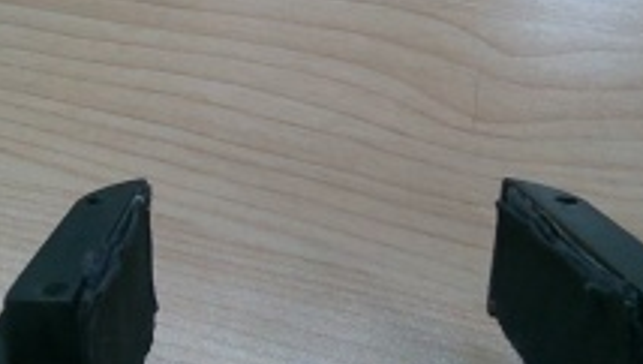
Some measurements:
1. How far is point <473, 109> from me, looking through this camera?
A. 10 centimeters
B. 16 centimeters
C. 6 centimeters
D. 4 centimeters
B
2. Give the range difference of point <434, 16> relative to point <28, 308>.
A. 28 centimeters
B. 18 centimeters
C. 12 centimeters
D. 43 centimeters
C
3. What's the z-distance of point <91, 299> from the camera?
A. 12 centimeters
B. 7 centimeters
B
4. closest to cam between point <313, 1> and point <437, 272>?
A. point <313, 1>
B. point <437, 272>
B
